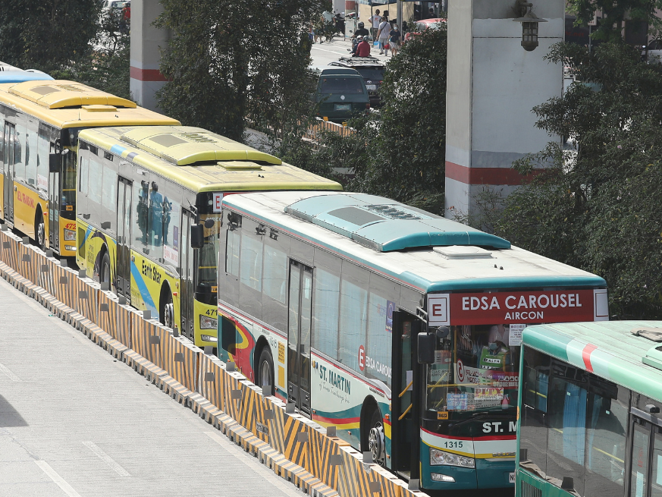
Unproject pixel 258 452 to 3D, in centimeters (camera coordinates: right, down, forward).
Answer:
(-101, 285, 2535)

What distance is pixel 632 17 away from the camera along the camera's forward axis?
71.1 metres

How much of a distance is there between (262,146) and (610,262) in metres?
20.8

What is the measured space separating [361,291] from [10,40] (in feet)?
133

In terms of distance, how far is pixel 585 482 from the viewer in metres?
18.2

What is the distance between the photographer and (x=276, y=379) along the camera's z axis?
26.6 metres

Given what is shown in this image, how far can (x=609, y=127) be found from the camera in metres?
27.6

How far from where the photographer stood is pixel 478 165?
33.0m

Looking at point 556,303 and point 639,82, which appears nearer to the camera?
point 556,303

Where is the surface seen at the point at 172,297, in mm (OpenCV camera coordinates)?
(-2735, 838, 31311)

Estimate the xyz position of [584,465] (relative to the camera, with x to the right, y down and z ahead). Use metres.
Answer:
(2.55, 2.18, 18.22)

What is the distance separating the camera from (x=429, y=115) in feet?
115

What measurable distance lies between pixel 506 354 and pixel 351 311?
2.75 metres

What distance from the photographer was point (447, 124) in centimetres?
3380

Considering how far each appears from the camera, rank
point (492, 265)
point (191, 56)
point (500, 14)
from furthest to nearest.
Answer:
point (191, 56) > point (500, 14) > point (492, 265)

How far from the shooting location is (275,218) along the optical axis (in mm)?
26457

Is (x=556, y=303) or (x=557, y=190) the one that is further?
(x=557, y=190)

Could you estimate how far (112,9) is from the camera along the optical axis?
6816 centimetres

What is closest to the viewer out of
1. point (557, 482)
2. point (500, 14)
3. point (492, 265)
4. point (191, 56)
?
point (557, 482)

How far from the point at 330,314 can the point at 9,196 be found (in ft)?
60.7

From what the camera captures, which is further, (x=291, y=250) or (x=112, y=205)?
(x=112, y=205)

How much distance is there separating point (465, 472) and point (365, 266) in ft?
10.1

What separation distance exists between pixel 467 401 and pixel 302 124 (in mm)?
23759
